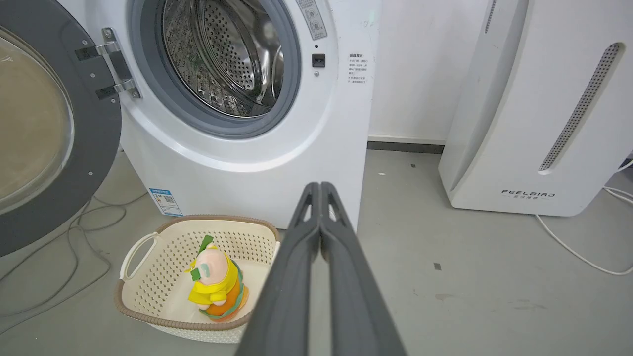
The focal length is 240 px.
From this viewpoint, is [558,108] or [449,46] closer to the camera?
[558,108]

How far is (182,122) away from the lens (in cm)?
55.0

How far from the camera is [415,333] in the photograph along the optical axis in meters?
0.500

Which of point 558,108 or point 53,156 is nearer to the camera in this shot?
point 53,156

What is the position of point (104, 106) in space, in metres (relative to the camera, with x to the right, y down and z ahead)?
(-0.413, -0.136, 0.462)

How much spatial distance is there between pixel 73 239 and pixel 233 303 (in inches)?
25.17

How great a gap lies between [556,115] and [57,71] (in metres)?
0.974

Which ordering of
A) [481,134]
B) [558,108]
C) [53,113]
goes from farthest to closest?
[481,134] → [558,108] → [53,113]

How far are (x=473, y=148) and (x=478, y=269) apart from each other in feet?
1.046

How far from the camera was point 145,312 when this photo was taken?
48.1 centimetres

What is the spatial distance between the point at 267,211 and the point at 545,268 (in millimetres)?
734

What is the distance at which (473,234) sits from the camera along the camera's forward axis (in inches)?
27.31

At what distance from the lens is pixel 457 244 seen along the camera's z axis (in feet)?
2.189

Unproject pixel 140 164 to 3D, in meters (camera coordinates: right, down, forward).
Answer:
(-0.464, -0.030, 0.633)

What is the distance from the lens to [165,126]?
0.562m

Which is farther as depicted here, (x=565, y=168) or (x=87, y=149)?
(x=565, y=168)

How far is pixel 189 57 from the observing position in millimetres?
624

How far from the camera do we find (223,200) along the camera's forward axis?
0.658 m

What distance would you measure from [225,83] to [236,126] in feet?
1.100

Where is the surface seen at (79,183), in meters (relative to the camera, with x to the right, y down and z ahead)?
(-0.456, 0.016, 0.452)

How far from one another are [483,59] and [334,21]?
1.480 ft

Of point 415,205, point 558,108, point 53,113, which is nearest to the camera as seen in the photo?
point 53,113

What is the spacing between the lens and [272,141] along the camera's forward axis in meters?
0.534
